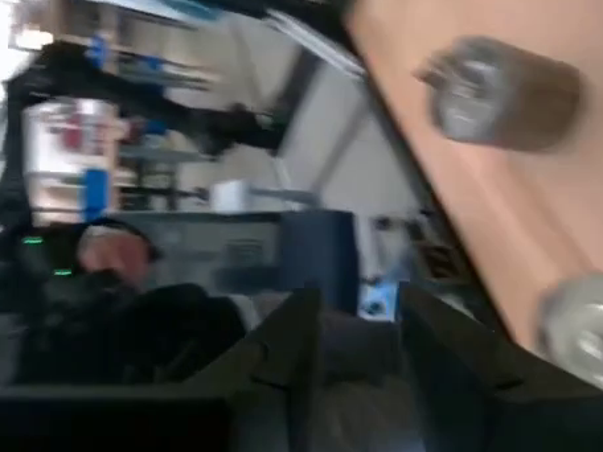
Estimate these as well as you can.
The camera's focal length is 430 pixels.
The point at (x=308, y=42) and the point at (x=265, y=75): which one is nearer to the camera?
the point at (x=308, y=42)

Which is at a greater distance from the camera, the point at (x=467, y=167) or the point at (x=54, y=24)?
the point at (x=54, y=24)

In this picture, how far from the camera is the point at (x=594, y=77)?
0.306 meters

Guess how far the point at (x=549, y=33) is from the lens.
0.339 meters

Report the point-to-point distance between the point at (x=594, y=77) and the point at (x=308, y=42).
0.398 meters

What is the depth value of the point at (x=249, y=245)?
1.549 meters

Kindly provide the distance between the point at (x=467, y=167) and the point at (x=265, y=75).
3.108 meters

